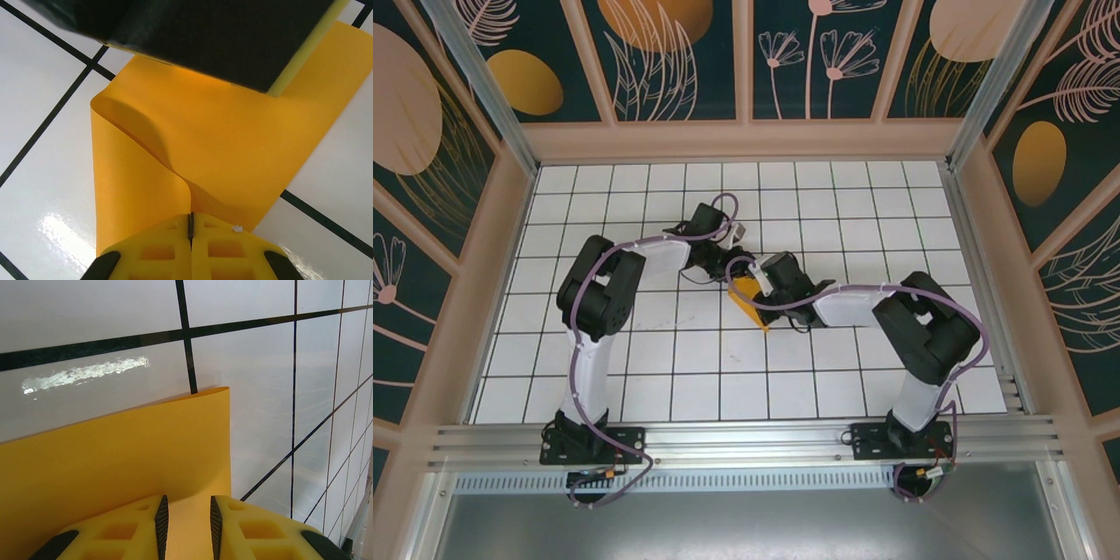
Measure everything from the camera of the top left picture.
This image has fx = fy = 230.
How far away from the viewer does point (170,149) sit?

4.2 inches

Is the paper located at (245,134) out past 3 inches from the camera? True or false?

True

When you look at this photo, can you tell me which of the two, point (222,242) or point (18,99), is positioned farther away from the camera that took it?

Point (18,99)

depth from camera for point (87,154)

4.4 inches

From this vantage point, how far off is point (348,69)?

4.1 inches

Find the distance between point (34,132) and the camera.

4.6 inches

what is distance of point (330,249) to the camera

3.7 inches

